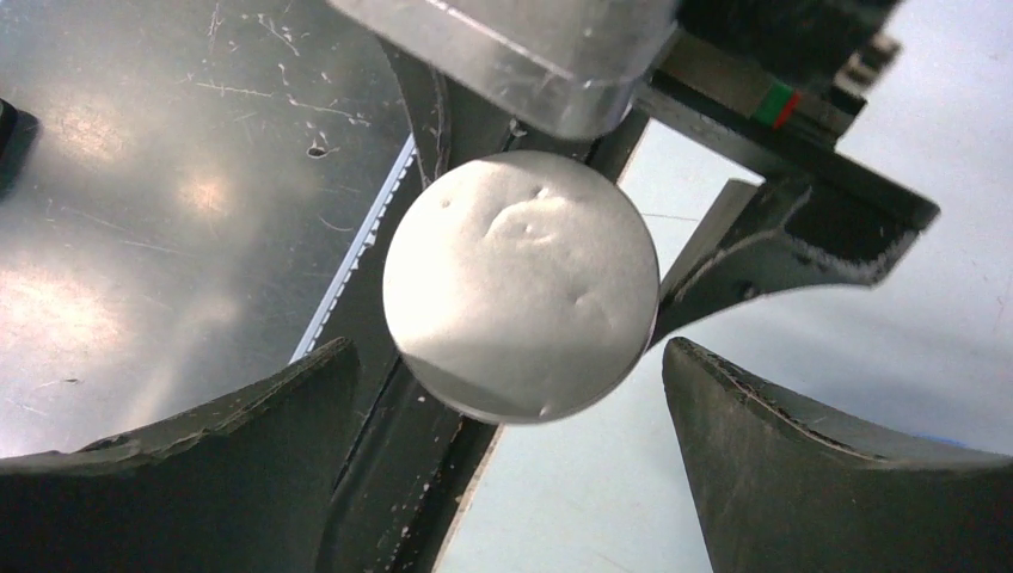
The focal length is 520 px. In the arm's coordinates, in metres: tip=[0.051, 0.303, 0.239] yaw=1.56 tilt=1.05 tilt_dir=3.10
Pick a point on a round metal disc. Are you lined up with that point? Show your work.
Round metal disc: pixel (522, 269)
Where the gripper would land if it went straight down: (508, 349)
Offset right in the picture ~ 0.005 m
Offset up in the picture ~ 0.023 m
Picture right, in the arm's axes = (cos(yaw), sin(yaw)) = (cos(1.56), sin(1.56)) = (0.011, 1.000)
Picture up, in the arm's axes = (-sin(yaw), cos(yaw)) = (-1.000, 0.011)
Move = offset right * picture right + offset up * picture up = 0.005 * (0.011, 1.000) + 0.023 * (-1.000, 0.011) = (-0.023, 0.005) m
Goal = tip + move = (0.051, 0.303) + (-0.023, 0.005) = (0.028, 0.308) m
Distance to move = sqrt((-0.023)**2 + 0.005**2) = 0.024 m
Lined up (within 0.02 m)? 0.024 >= 0.02, so no
